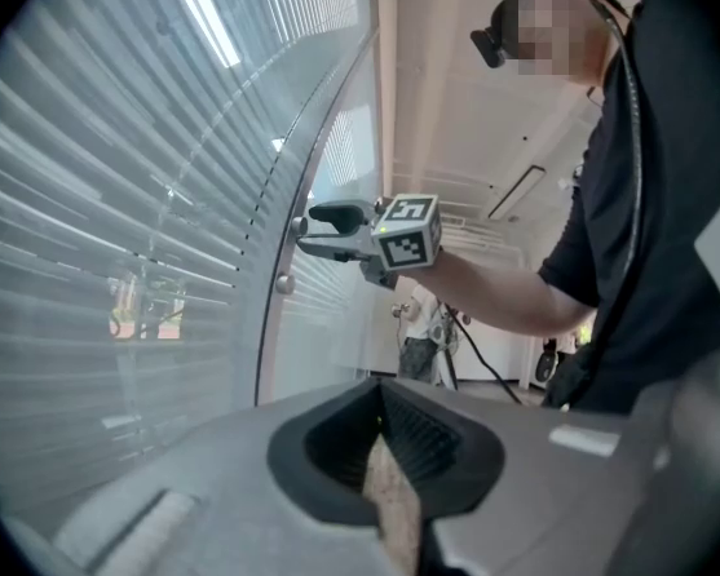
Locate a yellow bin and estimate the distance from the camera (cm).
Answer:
The camera can't see the yellow bin from here.
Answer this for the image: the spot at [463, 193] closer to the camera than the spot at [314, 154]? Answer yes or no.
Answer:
no
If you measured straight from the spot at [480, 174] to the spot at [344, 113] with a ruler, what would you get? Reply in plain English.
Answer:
Just about 294.1 cm.
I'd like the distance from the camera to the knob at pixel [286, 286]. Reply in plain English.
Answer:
Roughly 27.2 cm.
